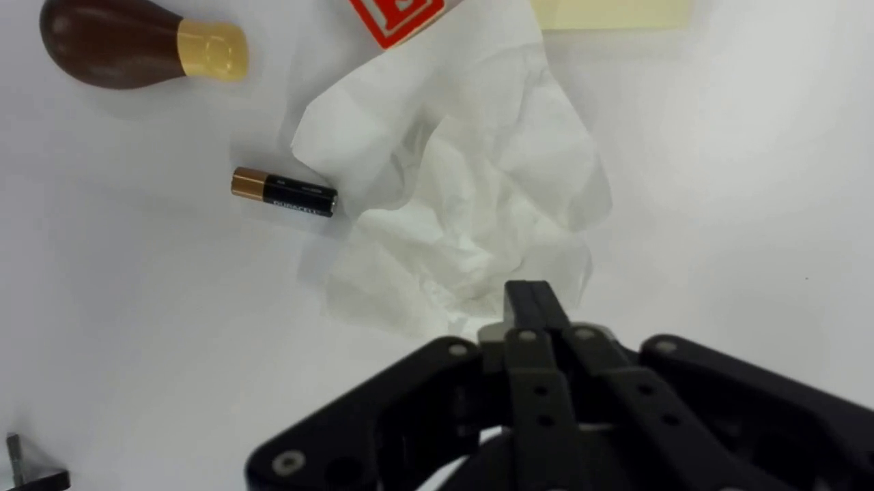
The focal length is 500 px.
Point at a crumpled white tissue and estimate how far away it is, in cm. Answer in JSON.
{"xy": [471, 218], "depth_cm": 22.3}
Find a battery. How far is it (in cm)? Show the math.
Location: (286, 192)
Edge pixels: (232, 179), (334, 204)
Apparent size = √((334 − 232)² + (204 − 179)²) = 105 px
True size ≈ 4.7 cm
Distance from the camera = focal length × true size ÷ apparent size = 500 × 4.7 ÷ 105 = 22.4 cm
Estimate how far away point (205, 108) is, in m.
0.231
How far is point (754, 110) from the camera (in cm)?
22.4
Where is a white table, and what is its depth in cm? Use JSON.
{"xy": [716, 204], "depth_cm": 24.1}
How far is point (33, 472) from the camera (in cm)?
31.1
